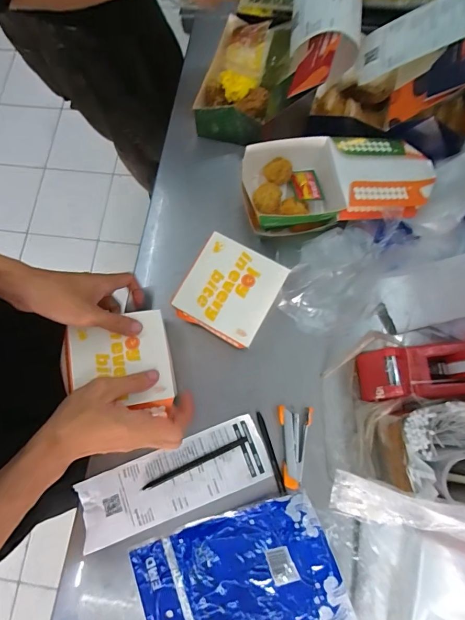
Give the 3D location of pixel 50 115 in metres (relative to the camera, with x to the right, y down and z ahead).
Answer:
(-0.871, -0.932, 1.762)

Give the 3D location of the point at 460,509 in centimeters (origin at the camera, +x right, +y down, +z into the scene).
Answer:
(19.7, 17.3, 32.2)

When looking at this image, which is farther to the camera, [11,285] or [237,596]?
[237,596]

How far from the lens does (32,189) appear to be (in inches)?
63.45

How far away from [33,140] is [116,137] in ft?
4.105

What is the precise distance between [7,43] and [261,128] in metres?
2.073

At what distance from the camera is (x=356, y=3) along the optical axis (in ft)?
1.395

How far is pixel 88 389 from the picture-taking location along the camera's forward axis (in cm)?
37.9

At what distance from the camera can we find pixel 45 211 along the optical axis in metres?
1.582

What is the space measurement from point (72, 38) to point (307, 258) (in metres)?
0.621

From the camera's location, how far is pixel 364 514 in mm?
409

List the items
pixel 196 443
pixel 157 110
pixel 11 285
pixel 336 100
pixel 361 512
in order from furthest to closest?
pixel 157 110, pixel 336 100, pixel 196 443, pixel 361 512, pixel 11 285

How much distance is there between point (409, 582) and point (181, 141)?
0.615m

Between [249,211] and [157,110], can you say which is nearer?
[249,211]

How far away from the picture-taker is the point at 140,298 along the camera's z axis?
0.497 meters

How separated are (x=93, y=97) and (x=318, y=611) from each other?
3.249 ft

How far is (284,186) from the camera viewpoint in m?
0.497

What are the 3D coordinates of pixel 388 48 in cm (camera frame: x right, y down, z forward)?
(20.1, -33.8, 47.5)

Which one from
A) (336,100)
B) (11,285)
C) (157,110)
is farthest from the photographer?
(157,110)

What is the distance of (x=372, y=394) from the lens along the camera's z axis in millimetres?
440

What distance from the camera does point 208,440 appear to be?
45.8cm

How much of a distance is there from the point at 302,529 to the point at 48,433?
11.29 inches
